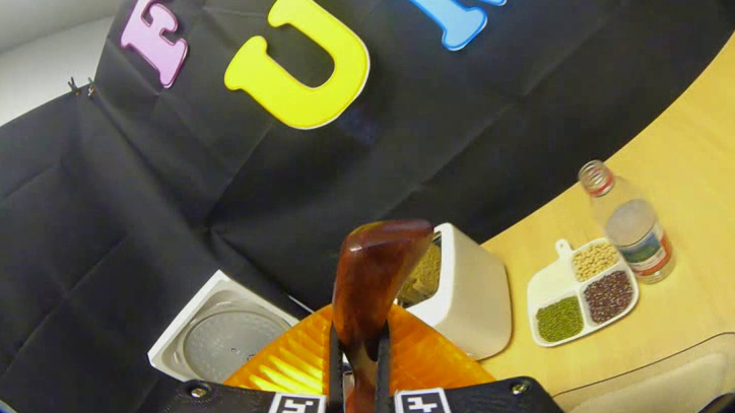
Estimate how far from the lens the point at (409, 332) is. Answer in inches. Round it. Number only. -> 4
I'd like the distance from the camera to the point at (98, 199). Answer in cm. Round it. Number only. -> 99
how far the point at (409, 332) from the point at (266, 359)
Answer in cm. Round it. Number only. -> 5
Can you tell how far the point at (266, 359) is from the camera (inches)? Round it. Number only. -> 4
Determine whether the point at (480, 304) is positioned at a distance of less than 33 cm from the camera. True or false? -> False.
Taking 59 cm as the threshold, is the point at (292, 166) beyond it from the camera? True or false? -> True.
